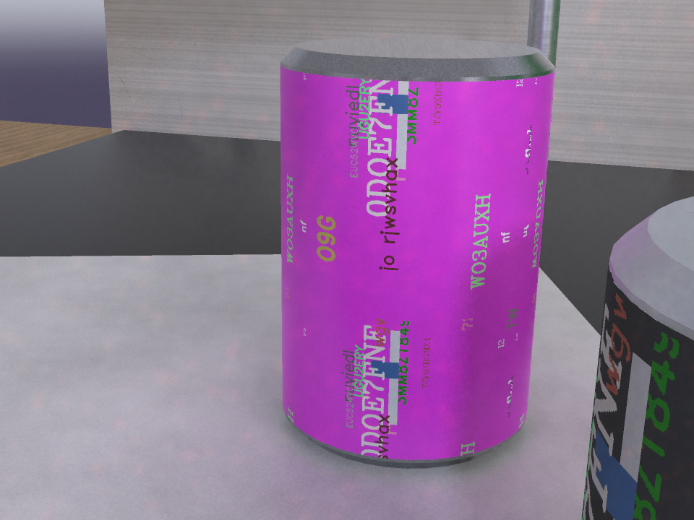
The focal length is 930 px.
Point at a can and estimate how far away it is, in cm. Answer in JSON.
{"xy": [410, 243], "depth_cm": 22.9}
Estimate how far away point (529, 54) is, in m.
0.233
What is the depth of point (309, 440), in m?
0.267
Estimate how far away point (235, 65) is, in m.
0.768
